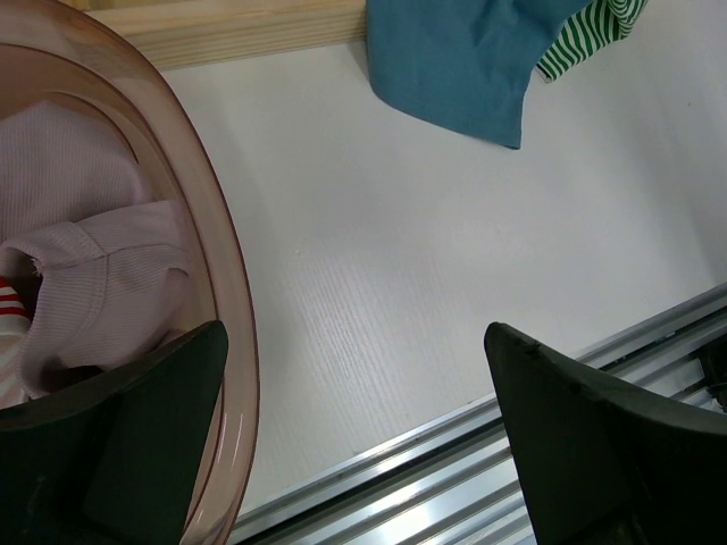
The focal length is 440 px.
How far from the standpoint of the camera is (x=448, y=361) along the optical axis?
1.199 ft

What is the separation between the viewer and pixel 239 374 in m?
0.225

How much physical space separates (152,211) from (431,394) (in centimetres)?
24.7

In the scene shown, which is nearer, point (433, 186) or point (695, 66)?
point (433, 186)

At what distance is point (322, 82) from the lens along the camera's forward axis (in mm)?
350

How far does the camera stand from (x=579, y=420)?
87 mm

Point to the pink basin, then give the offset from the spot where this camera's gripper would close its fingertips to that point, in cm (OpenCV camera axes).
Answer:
(227,284), offset (-6.9, -1.5, 7.9)

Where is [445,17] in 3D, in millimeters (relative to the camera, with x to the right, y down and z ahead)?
(62, -200, 338)

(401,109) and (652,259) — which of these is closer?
(401,109)

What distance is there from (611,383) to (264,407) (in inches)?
10.84

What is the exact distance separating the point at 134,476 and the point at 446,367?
0.302 metres

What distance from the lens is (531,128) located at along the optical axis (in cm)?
39.9

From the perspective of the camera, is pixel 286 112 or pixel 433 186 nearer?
pixel 286 112

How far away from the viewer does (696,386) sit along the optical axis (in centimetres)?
43.5

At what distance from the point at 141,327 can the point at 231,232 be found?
65 mm

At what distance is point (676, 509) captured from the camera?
2.47 inches

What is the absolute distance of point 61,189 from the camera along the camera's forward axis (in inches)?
8.68

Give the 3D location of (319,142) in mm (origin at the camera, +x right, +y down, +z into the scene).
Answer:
(-36, -105, 347)
